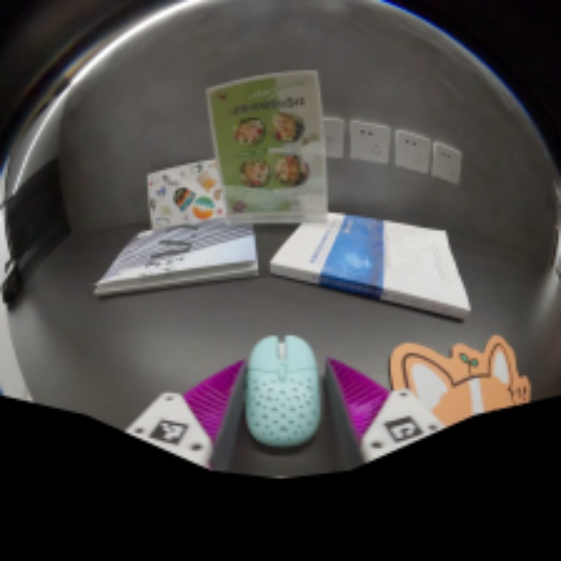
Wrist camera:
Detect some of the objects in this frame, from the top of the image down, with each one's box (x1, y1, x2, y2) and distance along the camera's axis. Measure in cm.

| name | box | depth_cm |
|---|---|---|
| green menu sign | [208, 70, 328, 223] | 34.2 |
| white power outlet | [323, 118, 346, 158] | 36.4 |
| white power outlet | [351, 120, 391, 163] | 36.6 |
| white power outlet | [396, 130, 431, 173] | 35.4 |
| white and blue book | [270, 213, 471, 318] | 30.5 |
| striped notebook | [95, 223, 258, 298] | 36.0 |

